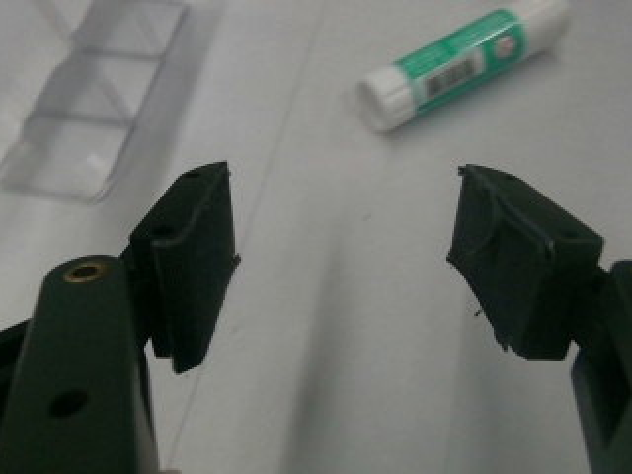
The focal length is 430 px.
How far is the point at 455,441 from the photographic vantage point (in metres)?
0.145

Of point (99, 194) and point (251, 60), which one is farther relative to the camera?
point (251, 60)

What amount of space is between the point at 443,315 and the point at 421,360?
0.019 meters

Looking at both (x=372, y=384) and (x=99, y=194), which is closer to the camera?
(x=372, y=384)

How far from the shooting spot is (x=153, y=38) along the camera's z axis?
9.04 inches

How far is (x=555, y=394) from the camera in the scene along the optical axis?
14.8 cm

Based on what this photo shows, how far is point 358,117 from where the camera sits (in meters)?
0.199

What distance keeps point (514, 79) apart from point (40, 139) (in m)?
0.231

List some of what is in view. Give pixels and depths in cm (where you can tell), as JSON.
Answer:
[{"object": "clear divided tray", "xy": [85, 109]}, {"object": "glue stick", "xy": [465, 60], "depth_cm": 17.8}]

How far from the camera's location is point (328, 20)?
0.734 ft

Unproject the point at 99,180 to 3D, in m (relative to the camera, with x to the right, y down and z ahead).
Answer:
(-0.100, -0.026, 0.197)

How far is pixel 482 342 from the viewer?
0.157 meters

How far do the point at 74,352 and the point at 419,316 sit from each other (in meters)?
0.127

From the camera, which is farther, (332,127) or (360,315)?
(332,127)

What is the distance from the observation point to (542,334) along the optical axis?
85mm

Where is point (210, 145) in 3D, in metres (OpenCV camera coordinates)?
(-0.049, -0.043, 0.200)

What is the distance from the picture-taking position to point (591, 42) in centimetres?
20.6

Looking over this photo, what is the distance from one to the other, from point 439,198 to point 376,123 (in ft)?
0.145
